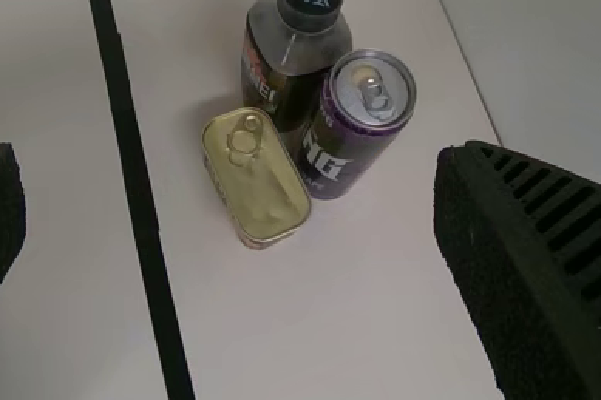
In the frame, which way do you look from the gold tin seen at x=258, y=179 to find the dark bottle seen at x=285, y=68: down or up?
A: down B: up
Answer:
B
Looking at this image, is the gold tin seen at x=258, y=179 narrow enough for a gripper whose fingers open to 9 centimetres?
A: Yes B: No
Answer:
A
In image coordinates, is the purple can seen at x=353, y=130 located right or left of the gold tin seen at x=258, y=179?
A: right B: left
Answer:
A
To bring the dark bottle seen at x=285, y=68 over to the purple can seen at x=353, y=130, does the robot need to move it down or up in the image?
A: up B: down
Answer:
B
In the robot's view, is the purple can seen at x=353, y=130 wider than 2 centimetres?
A: Yes B: No
Answer:
A
